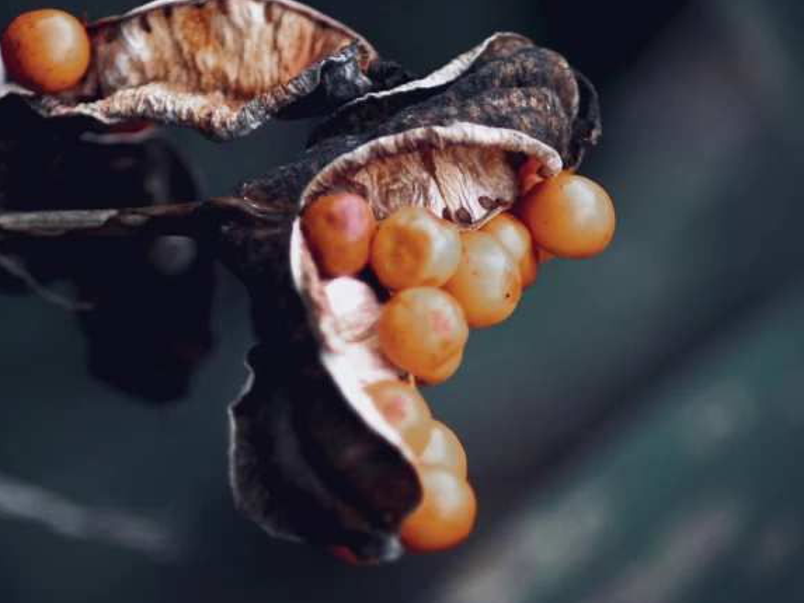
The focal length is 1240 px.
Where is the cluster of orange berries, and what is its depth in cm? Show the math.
Pixel: (449, 306)
Edges: (348, 558), (525, 163)
Apparent size = √((525 - 348)² + (558 - 163)²) = 433 px
True size ≈ 3.7 cm
Distance from the camera = focal length · true size / apparent size = 1240 · 3.7 / 433 = 10.6 cm
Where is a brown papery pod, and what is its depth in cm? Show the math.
Pixel: (331, 321)
Edges: (264, 527), (500, 35)
Apparent size = √((500 - 264)² + (527 - 35)²) = 546 px
True size ≈ 4.8 cm
Distance from the camera = focal length · true size / apparent size = 1240 · 4.8 / 546 = 10.9 cm
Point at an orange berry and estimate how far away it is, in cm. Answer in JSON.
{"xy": [414, 250], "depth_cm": 10.5}
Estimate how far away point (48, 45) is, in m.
0.121
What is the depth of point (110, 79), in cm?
12.6
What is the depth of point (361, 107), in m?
0.117
